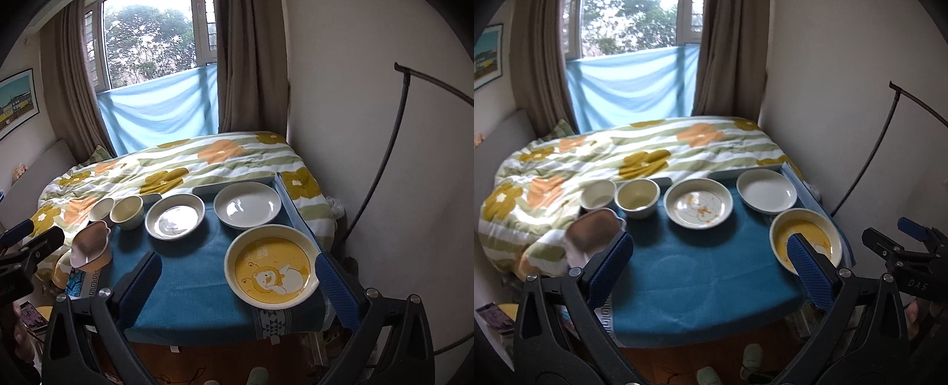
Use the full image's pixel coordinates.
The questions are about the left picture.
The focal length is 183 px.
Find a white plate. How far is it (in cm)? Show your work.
Pixel: (247, 204)
Edge pixels: (216, 214), (278, 194)
Size in pixels = sqrt((278 - 216)^2 + (214 - 194)^2) = 65 px
Actual size: about 17.6 cm
Distance = focal length * actual size / size in pixels = 183 * 17.6 / 65 = 49.6 cm
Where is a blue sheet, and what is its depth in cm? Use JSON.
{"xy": [160, 109], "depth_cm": 134.1}
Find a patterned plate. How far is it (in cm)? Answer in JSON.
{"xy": [175, 217], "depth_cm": 49.2}
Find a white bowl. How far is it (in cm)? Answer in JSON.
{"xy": [101, 208], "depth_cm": 49.4}
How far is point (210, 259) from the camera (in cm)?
39.1
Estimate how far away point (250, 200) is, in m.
0.517
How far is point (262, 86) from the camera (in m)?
1.207
